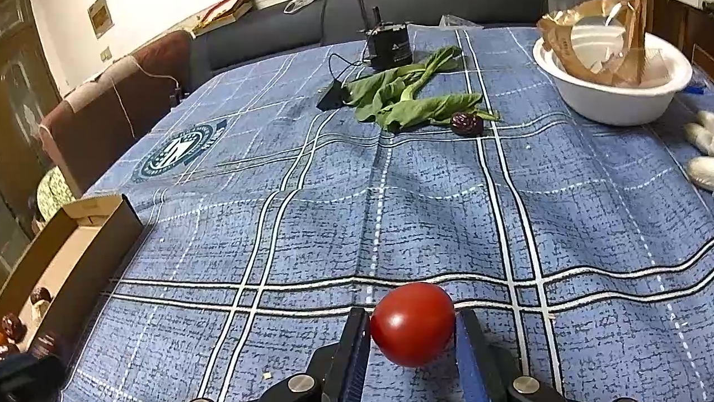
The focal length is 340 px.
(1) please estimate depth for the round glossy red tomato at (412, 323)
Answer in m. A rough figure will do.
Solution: 0.11 m from the camera.
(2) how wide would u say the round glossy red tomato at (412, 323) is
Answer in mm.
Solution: Something like 30 mm.
